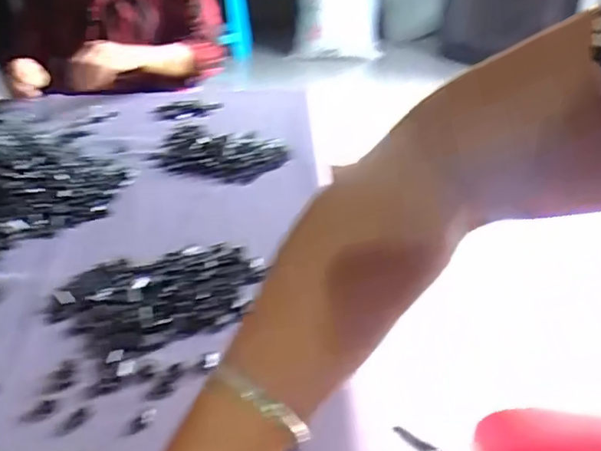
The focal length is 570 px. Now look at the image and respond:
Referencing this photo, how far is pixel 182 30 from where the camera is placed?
1240mm

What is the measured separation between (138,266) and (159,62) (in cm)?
59.7

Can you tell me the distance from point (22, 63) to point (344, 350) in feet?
3.064

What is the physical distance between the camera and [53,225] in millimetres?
622

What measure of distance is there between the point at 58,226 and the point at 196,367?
11.28 inches

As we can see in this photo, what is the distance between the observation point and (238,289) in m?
0.534

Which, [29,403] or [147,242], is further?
[147,242]

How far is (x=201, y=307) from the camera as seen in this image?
50.4 cm

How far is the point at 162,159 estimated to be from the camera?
782mm

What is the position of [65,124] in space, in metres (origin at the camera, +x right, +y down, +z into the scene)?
(-0.403, -0.172, 0.913)

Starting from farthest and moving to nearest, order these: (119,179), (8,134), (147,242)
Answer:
(8,134), (119,179), (147,242)

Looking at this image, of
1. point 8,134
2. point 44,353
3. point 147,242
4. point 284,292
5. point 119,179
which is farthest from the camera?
point 8,134

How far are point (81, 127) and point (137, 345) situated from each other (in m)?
0.564

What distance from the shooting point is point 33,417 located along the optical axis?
394 mm

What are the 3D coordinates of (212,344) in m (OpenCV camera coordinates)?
(-0.073, 0.096, 0.466)

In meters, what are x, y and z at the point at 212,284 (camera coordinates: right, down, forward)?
(-0.084, 0.055, 0.533)

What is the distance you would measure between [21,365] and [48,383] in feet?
0.116

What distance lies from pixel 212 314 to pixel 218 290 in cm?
3.2

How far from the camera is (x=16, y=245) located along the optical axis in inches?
23.22

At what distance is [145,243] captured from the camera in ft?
2.079

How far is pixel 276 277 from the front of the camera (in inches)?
11.22

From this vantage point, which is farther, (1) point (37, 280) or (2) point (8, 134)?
(2) point (8, 134)

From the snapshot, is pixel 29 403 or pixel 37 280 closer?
pixel 29 403
